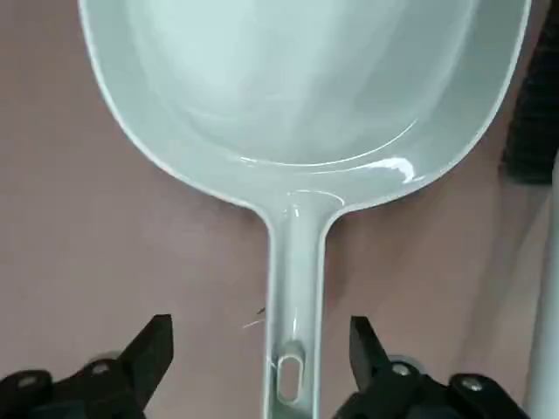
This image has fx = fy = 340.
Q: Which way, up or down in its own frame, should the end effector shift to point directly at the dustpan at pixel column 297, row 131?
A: up
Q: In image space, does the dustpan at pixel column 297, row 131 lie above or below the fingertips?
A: above
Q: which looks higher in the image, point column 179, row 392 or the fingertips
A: the fingertips
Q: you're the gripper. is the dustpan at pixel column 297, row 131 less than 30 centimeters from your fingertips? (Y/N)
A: Y
